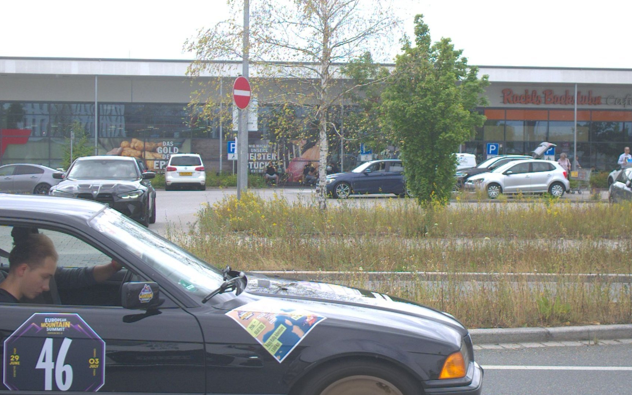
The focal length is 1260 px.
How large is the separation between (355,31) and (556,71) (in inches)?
1816

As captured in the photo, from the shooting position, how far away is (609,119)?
72.5m

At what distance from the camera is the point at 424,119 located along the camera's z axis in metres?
28.8

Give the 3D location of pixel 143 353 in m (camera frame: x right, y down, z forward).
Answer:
(-0.78, 0.70, 5.69)

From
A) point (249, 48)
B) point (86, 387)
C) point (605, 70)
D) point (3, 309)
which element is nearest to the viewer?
point (86, 387)

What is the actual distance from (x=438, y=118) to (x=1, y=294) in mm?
22547

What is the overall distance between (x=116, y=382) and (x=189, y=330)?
401mm

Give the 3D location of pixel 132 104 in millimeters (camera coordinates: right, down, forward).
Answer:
(-10035, -5067, 68591)

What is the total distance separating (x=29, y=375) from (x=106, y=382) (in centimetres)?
38

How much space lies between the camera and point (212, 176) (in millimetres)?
57670

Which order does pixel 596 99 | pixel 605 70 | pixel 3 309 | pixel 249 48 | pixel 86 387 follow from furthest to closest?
pixel 596 99, pixel 605 70, pixel 249 48, pixel 3 309, pixel 86 387

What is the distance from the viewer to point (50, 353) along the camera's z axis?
5693mm

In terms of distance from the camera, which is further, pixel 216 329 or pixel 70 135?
pixel 70 135

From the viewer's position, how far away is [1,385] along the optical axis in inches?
218

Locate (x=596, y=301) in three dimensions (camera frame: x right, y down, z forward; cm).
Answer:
(239, 88, 1073)

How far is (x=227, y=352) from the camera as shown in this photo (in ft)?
18.7

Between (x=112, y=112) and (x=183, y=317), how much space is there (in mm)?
63635

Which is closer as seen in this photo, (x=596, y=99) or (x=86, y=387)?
(x=86, y=387)

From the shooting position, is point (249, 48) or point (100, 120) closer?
point (249, 48)

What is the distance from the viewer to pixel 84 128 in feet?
224

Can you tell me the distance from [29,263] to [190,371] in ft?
2.98

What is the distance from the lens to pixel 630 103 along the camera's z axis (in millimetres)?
72630

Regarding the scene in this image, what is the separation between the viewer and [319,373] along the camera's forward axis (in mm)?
5812
